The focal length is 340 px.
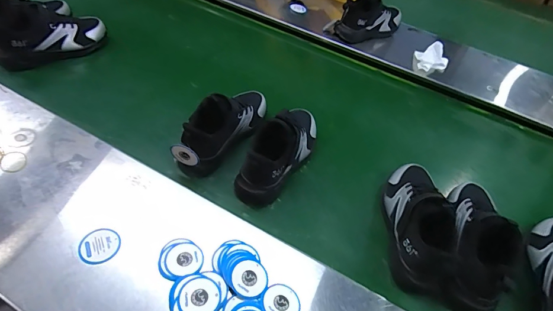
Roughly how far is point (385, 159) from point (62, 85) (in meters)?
0.675

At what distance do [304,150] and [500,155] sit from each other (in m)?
0.447

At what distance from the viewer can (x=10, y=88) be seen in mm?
625

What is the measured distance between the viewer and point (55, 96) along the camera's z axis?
671 mm

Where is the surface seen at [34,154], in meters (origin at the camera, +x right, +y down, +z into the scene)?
(-0.372, -0.001, 0.528)

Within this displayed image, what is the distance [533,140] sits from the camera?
759 millimetres

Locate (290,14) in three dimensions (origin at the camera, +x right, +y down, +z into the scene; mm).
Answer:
(39, -395, 960)

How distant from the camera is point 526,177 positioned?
698mm

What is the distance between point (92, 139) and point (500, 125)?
2.752ft

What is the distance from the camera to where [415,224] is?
1.543 feet

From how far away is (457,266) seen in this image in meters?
0.457

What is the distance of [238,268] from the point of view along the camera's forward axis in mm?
433

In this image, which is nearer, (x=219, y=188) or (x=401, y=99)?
(x=219, y=188)

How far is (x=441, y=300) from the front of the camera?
1.566 ft

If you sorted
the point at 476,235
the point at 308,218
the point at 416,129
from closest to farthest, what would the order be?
the point at 476,235, the point at 308,218, the point at 416,129

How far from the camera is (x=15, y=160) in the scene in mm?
513

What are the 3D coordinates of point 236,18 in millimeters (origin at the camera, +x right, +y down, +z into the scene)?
(-110, -379, 945)

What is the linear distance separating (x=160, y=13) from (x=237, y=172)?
598 mm

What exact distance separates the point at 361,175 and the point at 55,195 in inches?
19.05

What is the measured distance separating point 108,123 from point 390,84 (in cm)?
64.4

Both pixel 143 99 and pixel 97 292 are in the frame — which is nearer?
pixel 97 292

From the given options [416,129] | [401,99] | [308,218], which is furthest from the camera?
[401,99]
